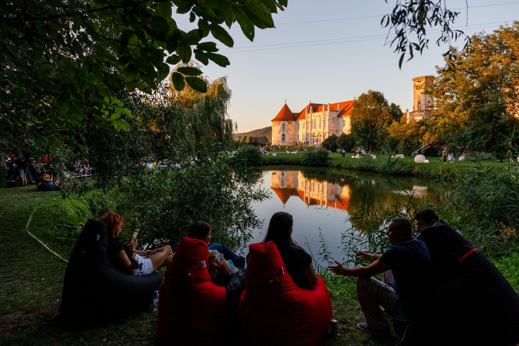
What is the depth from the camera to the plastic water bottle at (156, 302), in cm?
311.5
